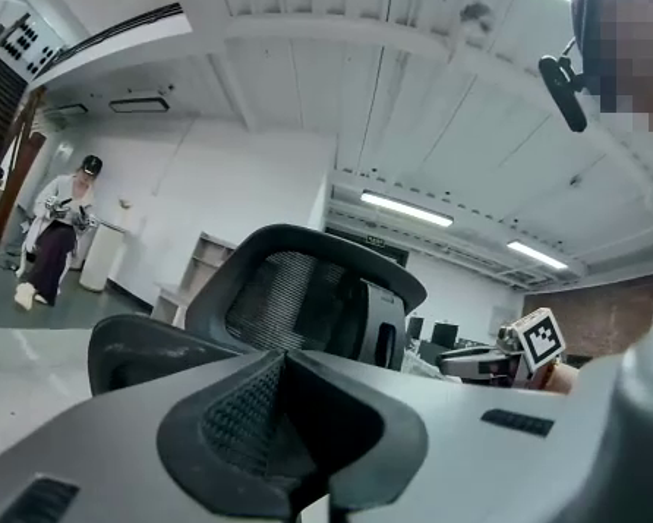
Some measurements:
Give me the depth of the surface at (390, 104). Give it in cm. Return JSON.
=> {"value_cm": 180.9}
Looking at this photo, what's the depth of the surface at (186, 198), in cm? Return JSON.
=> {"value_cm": 215.8}
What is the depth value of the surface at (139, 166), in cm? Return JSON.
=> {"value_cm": 219.3}
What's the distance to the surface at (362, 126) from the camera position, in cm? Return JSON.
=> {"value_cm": 219.0}
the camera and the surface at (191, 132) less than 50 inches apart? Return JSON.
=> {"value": false}
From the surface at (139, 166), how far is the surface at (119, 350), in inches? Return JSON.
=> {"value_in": 134.4}
